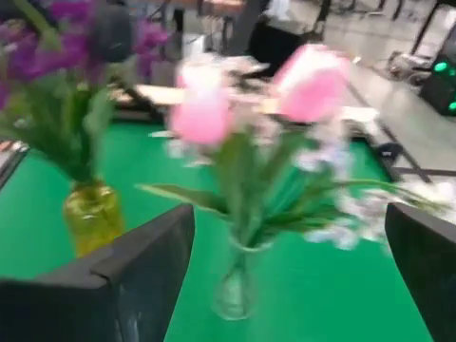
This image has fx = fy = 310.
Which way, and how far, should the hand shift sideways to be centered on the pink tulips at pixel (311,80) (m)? 0.02 m right
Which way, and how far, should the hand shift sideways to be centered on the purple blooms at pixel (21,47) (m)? 0.20 m left
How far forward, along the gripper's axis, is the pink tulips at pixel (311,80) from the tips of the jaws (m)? 0.09 m
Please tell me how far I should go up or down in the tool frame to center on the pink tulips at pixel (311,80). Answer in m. 0.04 m up
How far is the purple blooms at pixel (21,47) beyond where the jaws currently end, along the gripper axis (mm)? 165 mm
